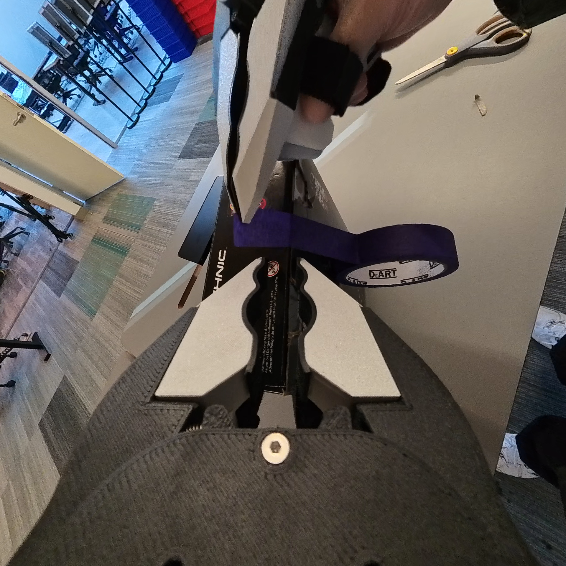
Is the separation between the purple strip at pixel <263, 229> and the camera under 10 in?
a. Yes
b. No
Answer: a. Yes
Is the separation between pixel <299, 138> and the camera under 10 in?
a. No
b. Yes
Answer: b. Yes
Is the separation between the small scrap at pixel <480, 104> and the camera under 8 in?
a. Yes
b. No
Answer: b. No
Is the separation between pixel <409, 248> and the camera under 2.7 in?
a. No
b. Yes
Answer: a. No
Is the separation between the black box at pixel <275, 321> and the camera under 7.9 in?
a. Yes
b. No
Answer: a. Yes
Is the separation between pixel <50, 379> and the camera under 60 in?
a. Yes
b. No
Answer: b. No
